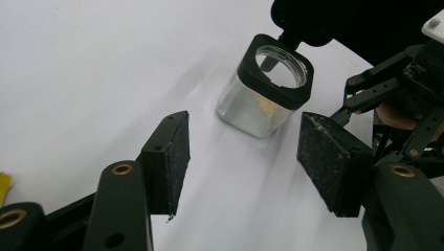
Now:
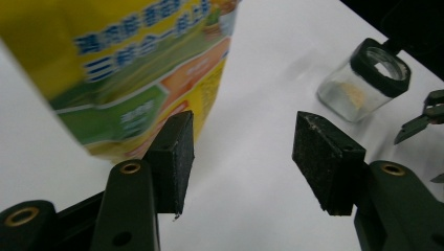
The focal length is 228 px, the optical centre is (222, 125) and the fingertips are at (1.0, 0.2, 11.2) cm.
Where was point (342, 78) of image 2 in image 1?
[240, 91]
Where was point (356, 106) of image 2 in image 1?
[268, 113]
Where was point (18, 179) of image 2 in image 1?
out of view
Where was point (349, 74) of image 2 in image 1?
[244, 88]
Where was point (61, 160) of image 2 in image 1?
out of view
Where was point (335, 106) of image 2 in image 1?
[241, 121]
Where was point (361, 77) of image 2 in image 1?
[256, 92]
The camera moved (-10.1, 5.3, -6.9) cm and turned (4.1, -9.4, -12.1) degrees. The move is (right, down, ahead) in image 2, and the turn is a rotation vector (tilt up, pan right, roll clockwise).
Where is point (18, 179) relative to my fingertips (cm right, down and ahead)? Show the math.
In image 1: out of view, so can't triangulate
Depth by eye ≈ 17.3 cm
Right of the camera = (x - centre x) · depth / focal length = (18 - 222) · 17.3 / 228 = -15.5 cm
Down from the camera = (y - centre y) · depth / focal length = (179 - 125) · 17.3 / 228 = 4.1 cm
Offset = (right, down, depth) - fingertips = (-15.5, 4.1, 17.3) - (1.0, 0.2, 11.2) = (-16.5, 3.9, 6.1) cm
Would closing now pinch that exact spot? no
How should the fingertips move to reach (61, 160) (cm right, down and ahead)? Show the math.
In image 1: out of view, so can't triangulate
Depth by eye ≈ 18.8 cm
Right of the camera = (x - centre x) · depth / focal length = (61 - 222) · 18.8 / 228 = -13.3 cm
Down from the camera = (y - centre y) · depth / focal length = (160 - 125) · 18.8 / 228 = 2.9 cm
Offset = (right, down, depth) - fingertips = (-13.3, 2.9, 18.8) - (1.0, 0.2, 11.2) = (-14.3, 2.7, 7.6) cm
Would closing now pinch that exact spot? no
